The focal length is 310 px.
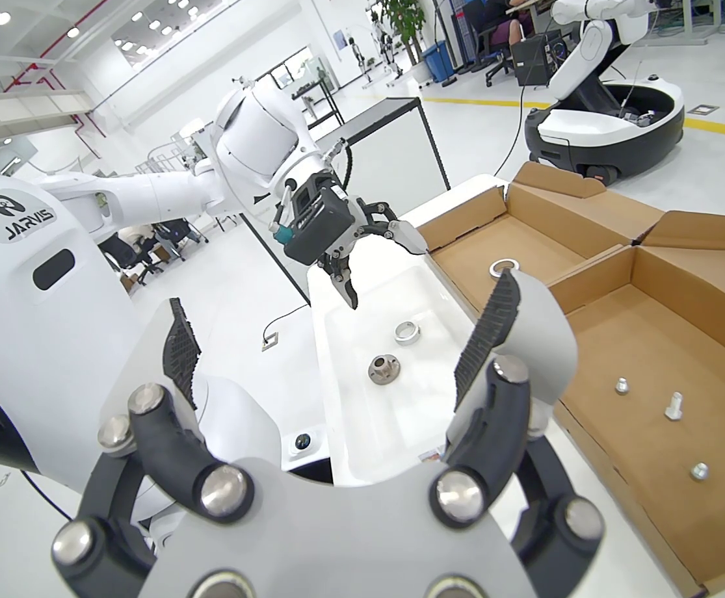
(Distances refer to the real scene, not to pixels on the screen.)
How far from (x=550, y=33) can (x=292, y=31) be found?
4586mm

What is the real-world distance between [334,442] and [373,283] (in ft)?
1.356

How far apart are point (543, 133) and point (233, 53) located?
600.7 cm

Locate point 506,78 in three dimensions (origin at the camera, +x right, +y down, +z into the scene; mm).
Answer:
(1767, -2729, 3691)

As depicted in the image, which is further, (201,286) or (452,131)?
(201,286)

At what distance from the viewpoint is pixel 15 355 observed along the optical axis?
269 mm

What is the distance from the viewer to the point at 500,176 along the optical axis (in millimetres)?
2223

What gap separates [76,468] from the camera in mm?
337

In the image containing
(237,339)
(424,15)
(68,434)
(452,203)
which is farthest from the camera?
(424,15)

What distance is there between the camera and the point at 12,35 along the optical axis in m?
3.700

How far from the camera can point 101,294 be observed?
0.369m

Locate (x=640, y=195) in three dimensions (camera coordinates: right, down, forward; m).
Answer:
(1.352, -0.497, 1.481)

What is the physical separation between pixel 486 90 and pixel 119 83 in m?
6.380

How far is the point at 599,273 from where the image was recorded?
0.434m

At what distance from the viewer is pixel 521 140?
2429 millimetres

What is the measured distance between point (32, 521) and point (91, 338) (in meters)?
2.888

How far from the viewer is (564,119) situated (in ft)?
5.299

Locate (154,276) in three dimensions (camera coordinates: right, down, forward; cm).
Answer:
(-366.2, -37.4, 518.9)

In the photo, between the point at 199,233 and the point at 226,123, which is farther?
the point at 199,233

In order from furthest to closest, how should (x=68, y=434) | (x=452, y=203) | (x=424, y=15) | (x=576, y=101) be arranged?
(x=424, y=15)
(x=576, y=101)
(x=452, y=203)
(x=68, y=434)

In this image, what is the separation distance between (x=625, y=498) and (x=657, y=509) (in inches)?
1.43

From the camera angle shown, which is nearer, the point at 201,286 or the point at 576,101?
the point at 576,101

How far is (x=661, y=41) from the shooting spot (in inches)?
97.17
